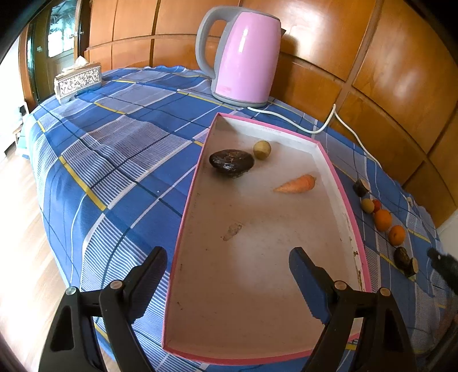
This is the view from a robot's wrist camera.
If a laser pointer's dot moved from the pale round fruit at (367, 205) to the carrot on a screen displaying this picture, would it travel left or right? left
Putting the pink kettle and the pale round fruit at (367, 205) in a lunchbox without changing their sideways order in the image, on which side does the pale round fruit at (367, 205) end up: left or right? right
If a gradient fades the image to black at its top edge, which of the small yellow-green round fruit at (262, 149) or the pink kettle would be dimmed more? the pink kettle
